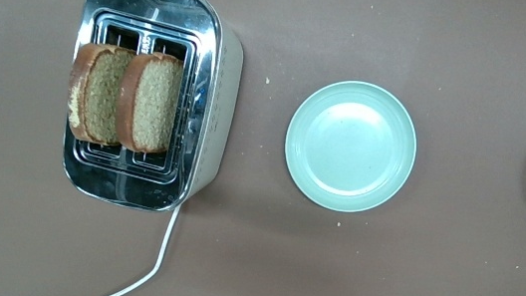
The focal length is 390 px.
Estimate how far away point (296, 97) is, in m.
0.593
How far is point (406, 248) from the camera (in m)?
0.641
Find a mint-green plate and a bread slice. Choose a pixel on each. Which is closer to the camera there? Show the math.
Mint-green plate: at (352, 141), depth ≈ 60.1 cm
Bread slice: at (99, 68), depth ≈ 38.4 cm
Depths: 38.4 < 60.1
Closer to the camera: bread slice
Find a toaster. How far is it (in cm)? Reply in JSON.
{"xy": [143, 15], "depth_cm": 39.9}
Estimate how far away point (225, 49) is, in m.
0.439
